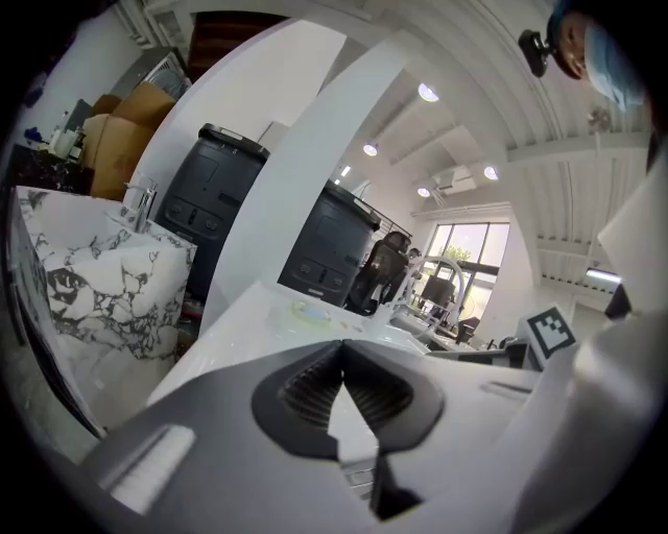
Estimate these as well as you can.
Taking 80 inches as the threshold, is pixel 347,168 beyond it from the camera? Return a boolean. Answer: True
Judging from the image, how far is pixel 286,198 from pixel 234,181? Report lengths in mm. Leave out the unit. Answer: 458
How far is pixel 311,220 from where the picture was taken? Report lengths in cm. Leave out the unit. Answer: 79.4
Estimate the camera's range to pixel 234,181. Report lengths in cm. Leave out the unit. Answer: 66.3
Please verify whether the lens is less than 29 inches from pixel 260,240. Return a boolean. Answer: True
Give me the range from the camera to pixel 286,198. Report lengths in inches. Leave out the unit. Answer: 18.7
